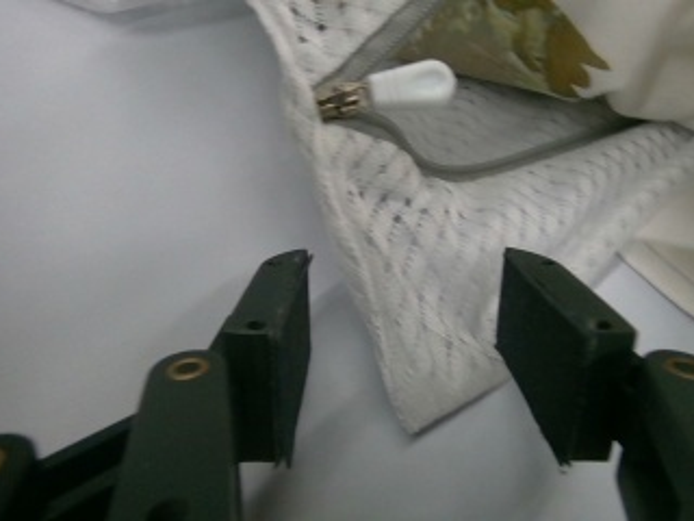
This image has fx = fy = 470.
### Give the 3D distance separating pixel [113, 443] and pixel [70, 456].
0.5 cm

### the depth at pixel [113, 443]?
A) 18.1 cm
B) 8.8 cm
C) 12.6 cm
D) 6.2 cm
D) 6.2 cm

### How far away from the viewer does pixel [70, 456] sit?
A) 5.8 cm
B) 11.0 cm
A) 5.8 cm

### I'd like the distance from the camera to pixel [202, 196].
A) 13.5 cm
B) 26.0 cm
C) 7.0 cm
A) 13.5 cm

